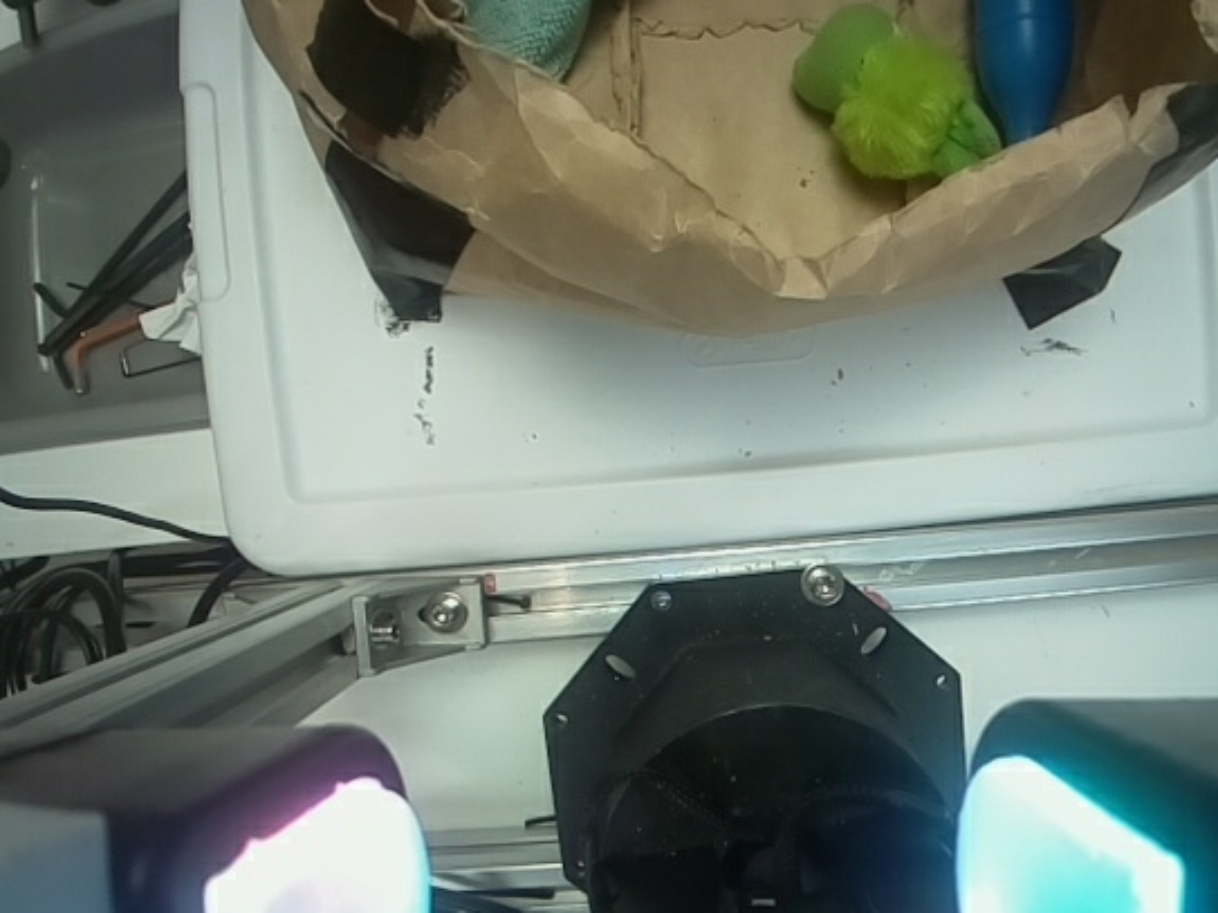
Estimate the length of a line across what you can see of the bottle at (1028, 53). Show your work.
True size ≈ 3.0 cm
Edge pixels: (976, 53), (1071, 53)
Apparent size = 1071 - 976 = 95 px
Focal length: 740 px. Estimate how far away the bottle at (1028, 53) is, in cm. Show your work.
Distance from the camera = focal length × true size / apparent size = 740 × 3.0 / 95 = 23.4 cm
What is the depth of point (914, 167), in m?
0.23
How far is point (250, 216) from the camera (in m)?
0.26
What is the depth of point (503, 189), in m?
0.14
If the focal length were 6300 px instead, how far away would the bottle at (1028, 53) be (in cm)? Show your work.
Distance from the camera = focal length × true size / apparent size = 6300 × 3.0 / 95 = 198.9 cm
